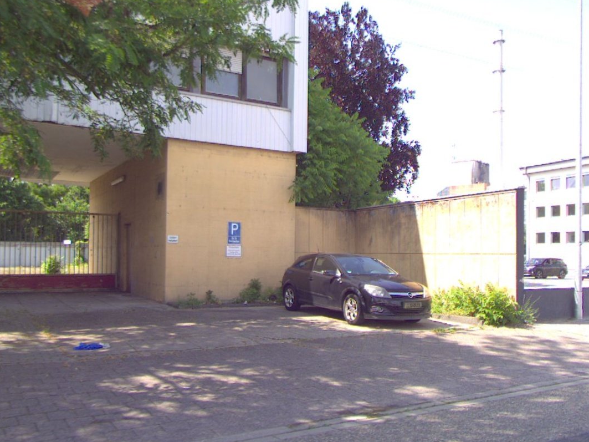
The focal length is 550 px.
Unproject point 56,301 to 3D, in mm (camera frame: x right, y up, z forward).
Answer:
(-6098, -1984, 13597)

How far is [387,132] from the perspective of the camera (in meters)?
27.7

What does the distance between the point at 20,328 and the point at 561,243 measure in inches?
2584

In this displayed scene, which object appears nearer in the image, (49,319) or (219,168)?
(49,319)

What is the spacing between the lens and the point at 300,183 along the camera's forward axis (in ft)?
52.8

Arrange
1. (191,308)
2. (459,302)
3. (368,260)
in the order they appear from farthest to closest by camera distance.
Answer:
(368,260) > (191,308) > (459,302)

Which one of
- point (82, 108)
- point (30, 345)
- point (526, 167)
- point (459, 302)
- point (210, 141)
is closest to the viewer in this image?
point (30, 345)

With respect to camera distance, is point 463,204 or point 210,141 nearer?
point 463,204

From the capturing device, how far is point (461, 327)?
37.2 feet

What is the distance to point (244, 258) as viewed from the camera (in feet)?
50.1

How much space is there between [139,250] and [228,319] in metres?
5.52

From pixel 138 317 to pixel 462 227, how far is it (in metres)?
7.80

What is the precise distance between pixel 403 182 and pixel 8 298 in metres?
22.8

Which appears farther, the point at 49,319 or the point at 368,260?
the point at 368,260

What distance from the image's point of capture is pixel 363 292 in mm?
10914

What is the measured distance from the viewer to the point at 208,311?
12461 millimetres

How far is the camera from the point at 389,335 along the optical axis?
9.98 metres

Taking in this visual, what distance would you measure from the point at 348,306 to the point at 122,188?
9.73 meters

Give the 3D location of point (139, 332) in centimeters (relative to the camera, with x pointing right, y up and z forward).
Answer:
(-273, -188, 939)

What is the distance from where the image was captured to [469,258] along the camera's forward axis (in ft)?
43.0

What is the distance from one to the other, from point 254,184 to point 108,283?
643 cm

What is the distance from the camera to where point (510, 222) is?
12.1m

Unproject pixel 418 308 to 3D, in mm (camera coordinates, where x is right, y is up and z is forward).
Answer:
(2458, -1677, 10945)
